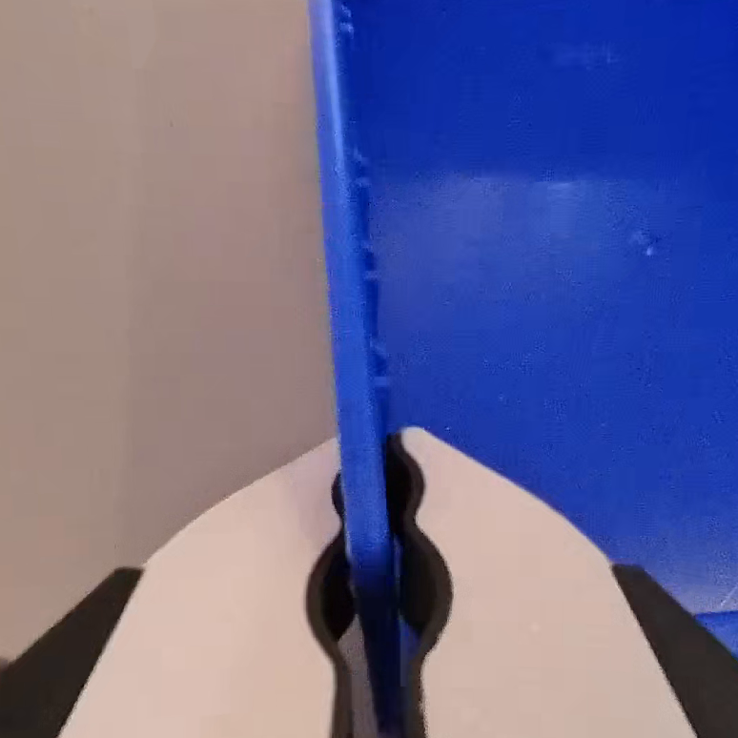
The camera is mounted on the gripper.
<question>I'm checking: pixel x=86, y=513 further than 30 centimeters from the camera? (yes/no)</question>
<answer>no</answer>
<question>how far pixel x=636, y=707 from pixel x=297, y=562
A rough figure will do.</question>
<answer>4 centimeters</answer>
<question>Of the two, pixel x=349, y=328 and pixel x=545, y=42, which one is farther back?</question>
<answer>pixel x=545, y=42</answer>
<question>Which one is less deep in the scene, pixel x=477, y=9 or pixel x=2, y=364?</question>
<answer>pixel x=2, y=364</answer>
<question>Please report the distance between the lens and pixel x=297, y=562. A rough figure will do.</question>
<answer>9 centimeters</answer>
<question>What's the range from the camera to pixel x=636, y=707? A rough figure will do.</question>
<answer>7 centimeters</answer>
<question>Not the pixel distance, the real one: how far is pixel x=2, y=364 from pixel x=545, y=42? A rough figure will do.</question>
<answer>22 centimeters</answer>
